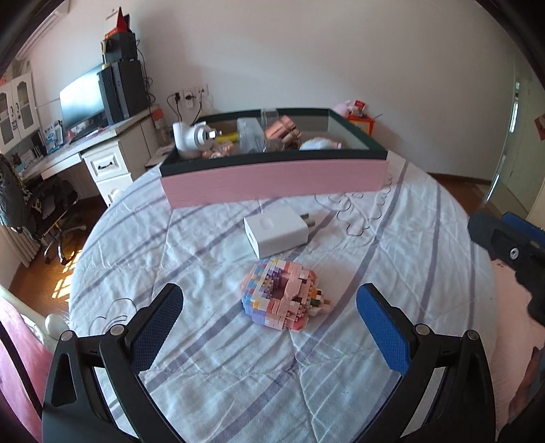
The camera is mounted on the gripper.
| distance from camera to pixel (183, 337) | 12.7 cm |
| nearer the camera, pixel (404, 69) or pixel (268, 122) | pixel (268, 122) |
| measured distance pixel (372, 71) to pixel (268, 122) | 135.3 cm |
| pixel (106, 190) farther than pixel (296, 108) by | 55.6 cm |
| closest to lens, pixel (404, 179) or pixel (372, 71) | pixel (404, 179) |
